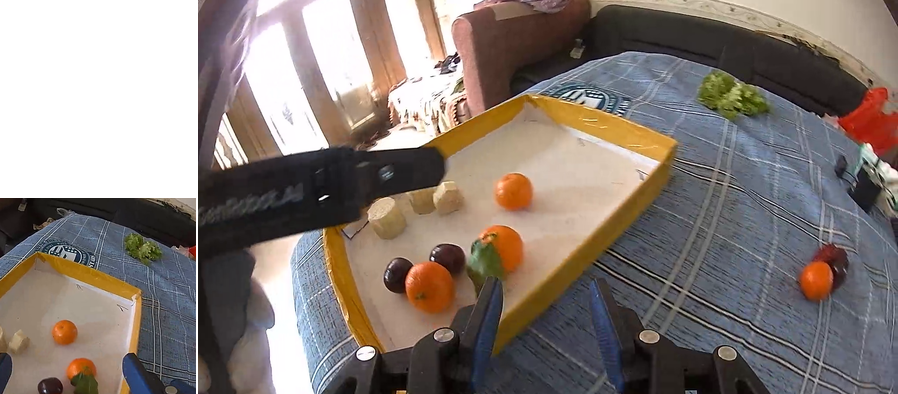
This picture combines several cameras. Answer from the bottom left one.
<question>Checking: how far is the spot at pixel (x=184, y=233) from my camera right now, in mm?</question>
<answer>1401 millimetres.</answer>
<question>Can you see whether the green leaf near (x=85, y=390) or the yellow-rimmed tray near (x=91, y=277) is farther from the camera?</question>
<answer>The yellow-rimmed tray.</answer>
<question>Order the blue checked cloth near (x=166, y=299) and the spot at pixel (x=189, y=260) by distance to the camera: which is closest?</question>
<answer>The blue checked cloth near (x=166, y=299).</answer>
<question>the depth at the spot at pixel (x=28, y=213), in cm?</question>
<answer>133.2 centimetres.</answer>
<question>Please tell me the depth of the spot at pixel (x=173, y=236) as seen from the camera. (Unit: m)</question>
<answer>1.418 metres.</answer>
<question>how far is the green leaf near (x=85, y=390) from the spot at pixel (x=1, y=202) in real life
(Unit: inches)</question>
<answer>59.7 inches.</answer>
